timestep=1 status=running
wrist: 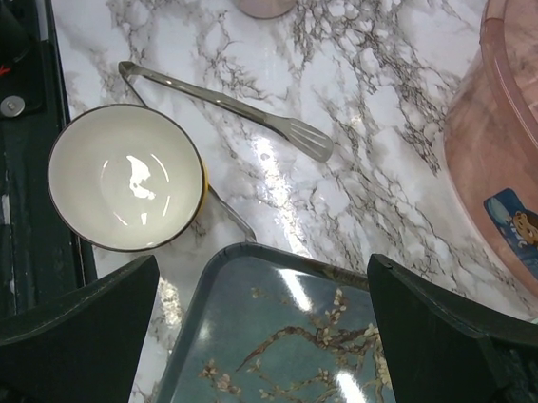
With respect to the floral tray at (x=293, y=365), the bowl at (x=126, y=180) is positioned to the left in the frame.
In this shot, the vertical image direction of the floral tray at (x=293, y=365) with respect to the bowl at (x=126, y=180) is down.
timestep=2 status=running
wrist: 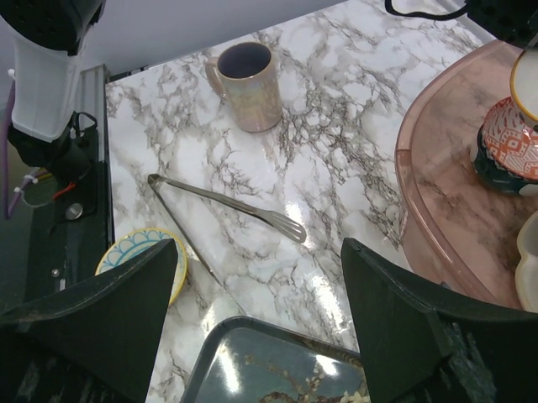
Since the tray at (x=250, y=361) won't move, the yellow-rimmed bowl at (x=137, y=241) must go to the right in the image to meet it.
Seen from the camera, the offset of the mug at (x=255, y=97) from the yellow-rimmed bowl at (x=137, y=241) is 15.6 centimetres right, 21.1 centimetres up and 5.2 centimetres forward.
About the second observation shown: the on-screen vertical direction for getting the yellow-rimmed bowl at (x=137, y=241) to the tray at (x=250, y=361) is down
